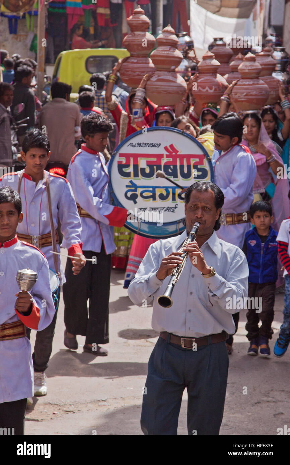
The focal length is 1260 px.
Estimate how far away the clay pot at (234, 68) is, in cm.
1549.0
